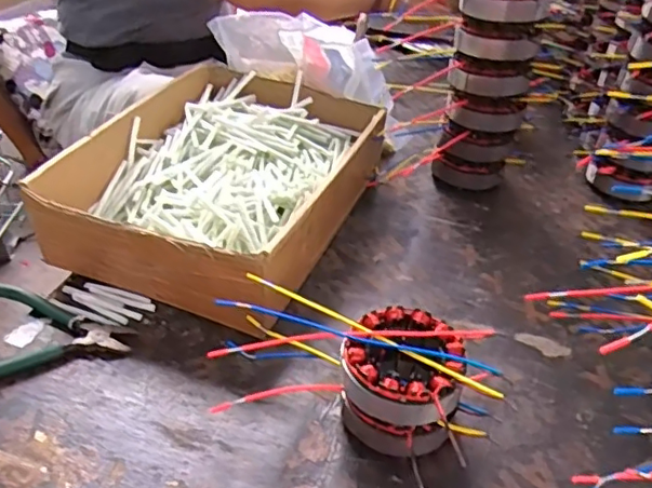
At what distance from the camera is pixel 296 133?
70.8 cm

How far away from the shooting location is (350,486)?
1.420ft

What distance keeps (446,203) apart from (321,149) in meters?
0.155

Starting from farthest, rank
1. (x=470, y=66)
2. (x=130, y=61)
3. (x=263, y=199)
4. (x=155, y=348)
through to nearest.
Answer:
1. (x=130, y=61)
2. (x=470, y=66)
3. (x=263, y=199)
4. (x=155, y=348)

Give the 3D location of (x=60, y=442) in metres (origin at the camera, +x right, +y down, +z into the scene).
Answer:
(-0.190, 0.141, 0.447)

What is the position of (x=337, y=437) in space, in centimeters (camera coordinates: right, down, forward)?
(0.9, 14.3, 46.2)

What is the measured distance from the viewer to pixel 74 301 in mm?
549

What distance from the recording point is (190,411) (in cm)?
47.3

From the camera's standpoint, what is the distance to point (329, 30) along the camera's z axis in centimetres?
70.6

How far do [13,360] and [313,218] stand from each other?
0.267 metres

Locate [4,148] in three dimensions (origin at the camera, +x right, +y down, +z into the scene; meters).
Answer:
(-0.669, -0.199, 1.304)

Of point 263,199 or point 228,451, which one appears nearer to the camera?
point 228,451

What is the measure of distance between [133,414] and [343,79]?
0.472 meters

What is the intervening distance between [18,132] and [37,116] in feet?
0.358

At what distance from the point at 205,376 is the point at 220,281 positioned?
0.253ft

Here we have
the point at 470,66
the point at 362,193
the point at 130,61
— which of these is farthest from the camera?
the point at 130,61

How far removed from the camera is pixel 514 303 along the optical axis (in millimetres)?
590

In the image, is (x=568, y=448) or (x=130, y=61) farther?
(x=130, y=61)

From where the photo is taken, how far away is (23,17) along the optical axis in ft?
3.692

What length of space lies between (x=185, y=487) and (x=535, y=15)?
0.523 metres

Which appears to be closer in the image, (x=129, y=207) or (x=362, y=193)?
(x=129, y=207)

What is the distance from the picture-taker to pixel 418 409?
0.410 meters

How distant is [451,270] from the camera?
62.6cm
